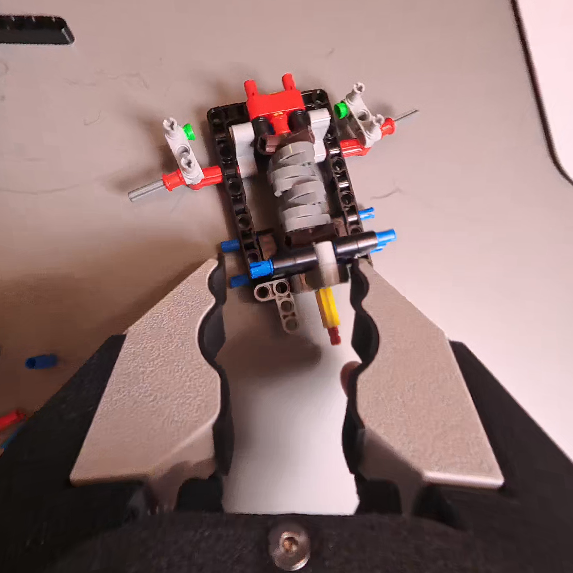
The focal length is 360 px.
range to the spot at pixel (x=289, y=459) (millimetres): 159
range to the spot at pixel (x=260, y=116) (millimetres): 147
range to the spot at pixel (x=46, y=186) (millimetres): 161
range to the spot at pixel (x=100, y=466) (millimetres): 63
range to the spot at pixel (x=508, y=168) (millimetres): 185
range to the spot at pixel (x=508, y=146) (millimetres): 186
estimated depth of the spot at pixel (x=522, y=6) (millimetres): 192
